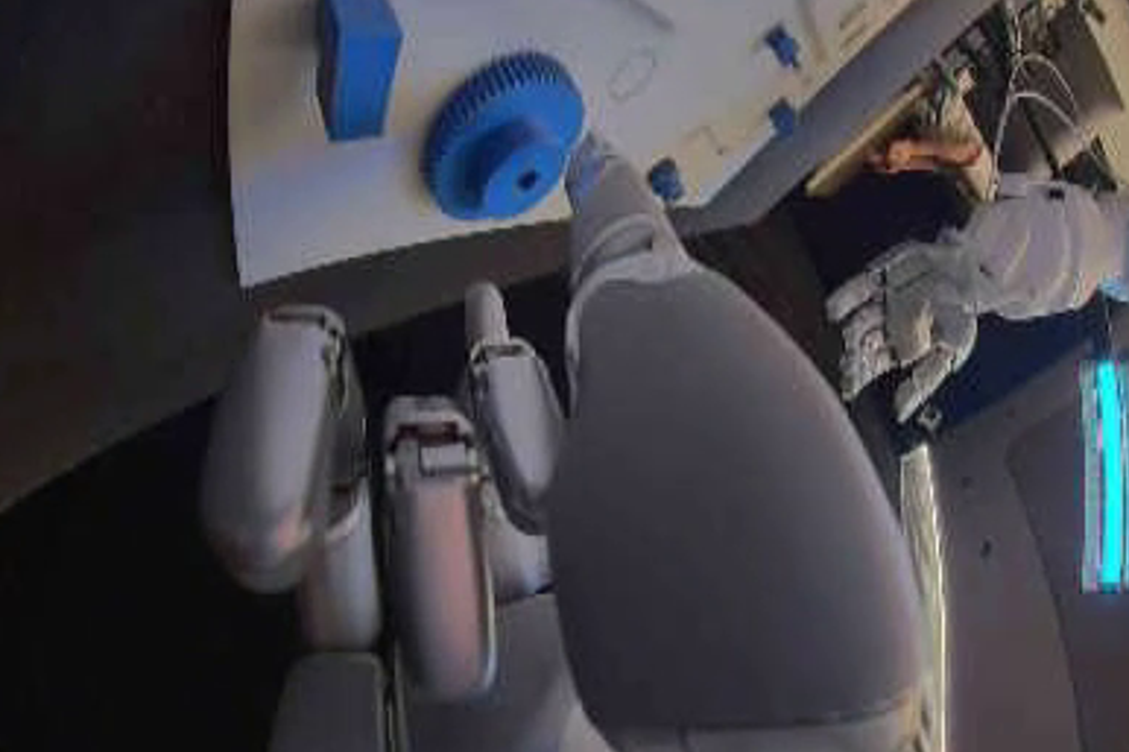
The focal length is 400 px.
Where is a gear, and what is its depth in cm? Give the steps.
Location: (501, 136)
Endpoints: (463, 217), (544, 54)
Apparent span = sqrt((544 - 463)^2 + (217 - 54)^2) = 182 px
Physical span: about 5.6 cm
Distance = focal length * physical span / apparent span = 400 * 5.6 / 182 = 12.3 cm
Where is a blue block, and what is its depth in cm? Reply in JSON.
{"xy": [355, 48], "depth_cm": 5.6}
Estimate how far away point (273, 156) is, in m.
0.083
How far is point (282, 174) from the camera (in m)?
0.090
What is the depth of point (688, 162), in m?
0.277
